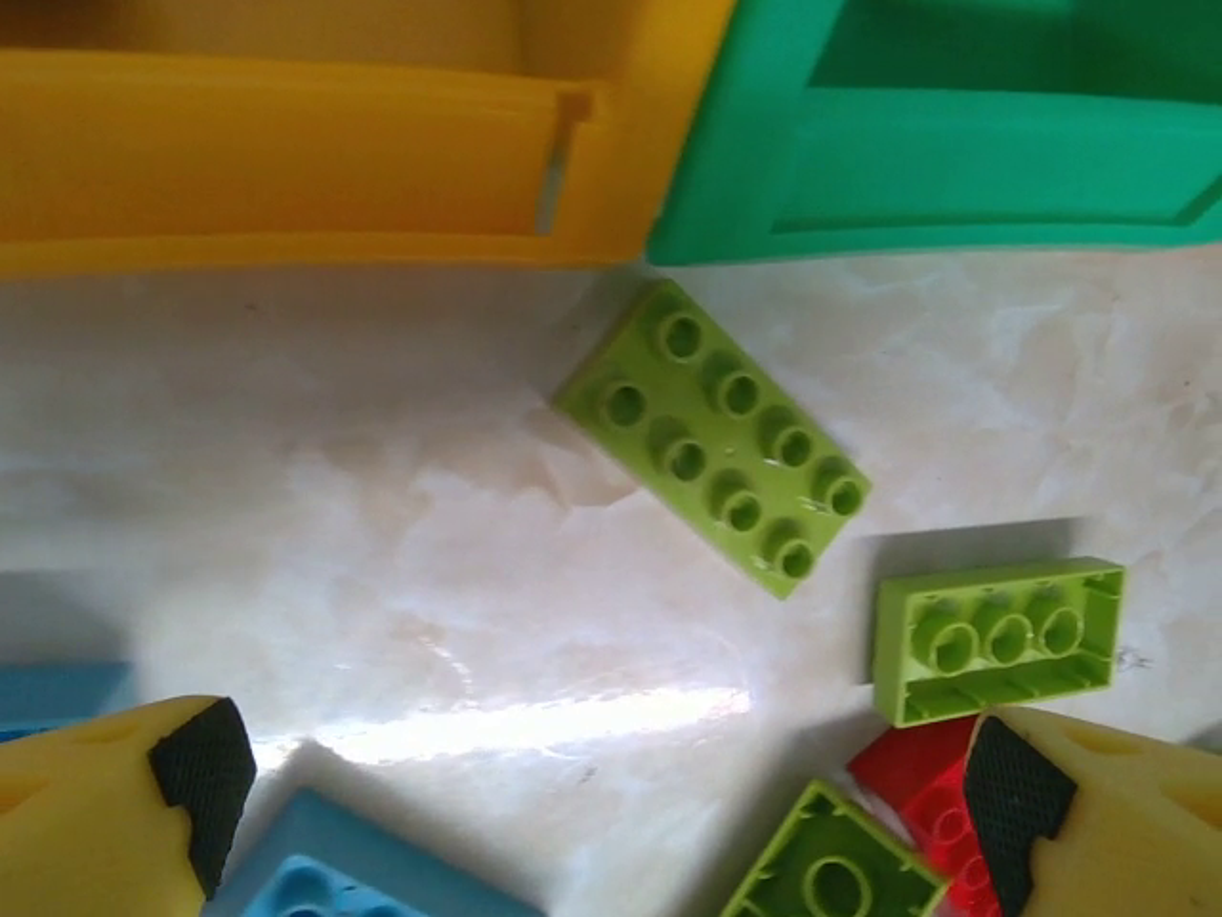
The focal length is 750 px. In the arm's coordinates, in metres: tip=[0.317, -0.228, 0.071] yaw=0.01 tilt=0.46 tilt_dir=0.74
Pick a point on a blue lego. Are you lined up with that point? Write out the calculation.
Blue lego: at (319, 864)
Where the gripper would land: (502, 597)
Offset right in the image ~ -0.035 m
Offset up in the image ~ -0.038 m
Image right, in the arm's axes = (cos(yaw), sin(yaw)) = (cos(0.01), sin(0.01)) = (1.000, 0.010)
Image up, in the arm's axes = (-sin(yaw), cos(yaw)) = (-0.010, 1.000)
Move = offset right * image right + offset up * image up = -0.035 * (1.000, 0.010) + (-0.038) * (-0.010, 1.000) = (-0.035, -0.038) m
New position = tip + move = (0.317, -0.228) + (-0.035, -0.038) = (0.282, -0.266) m
Length of the move = sqrt((-0.035)**2 + (-0.038)**2) = 0.052 m
Lined up (within 0.02 m)? 0.052 >= 0.02, so no
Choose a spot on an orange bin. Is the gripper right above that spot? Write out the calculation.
Orange bin: at (180, 132)
Where the gripper would land: (502, 597)
Offset right in the image ~ -0.045 m
Offset up in the image ~ 0.071 m
Image right, in the arm's axes = (cos(yaw), sin(yaw)) = (cos(0.01), sin(0.01)) = (1.000, 0.010)
Image up, in the arm's axes = (-sin(yaw), cos(yaw)) = (-0.010, 1.000)
Move = offset right * image right + offset up * image up = -0.045 * (1.000, 0.010) + 0.071 * (-0.010, 1.000) = (-0.046, 0.071) m
New position = tip + move = (0.317, -0.228) + (-0.046, 0.071) = (0.271, -0.157) m
Length of the move = sqrt((-0.046)**2 + 0.071**2) = 0.085 m
Lined up (within 0.02 m)? 0.085 >= 0.02, so no
